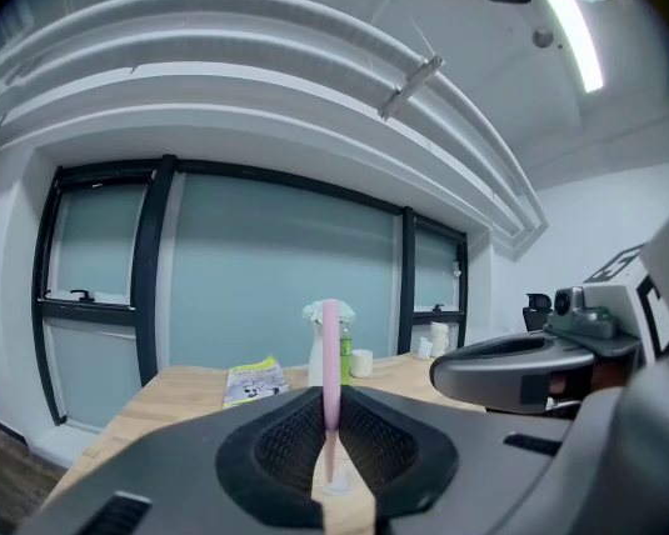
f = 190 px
Depth check: is the spot at 343,216 in front of the thin pink straw from the camera's point of view? Write 1 for yes and 0 for no. -> 0
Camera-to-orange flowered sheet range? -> I don't see any orange flowered sheet in this image.
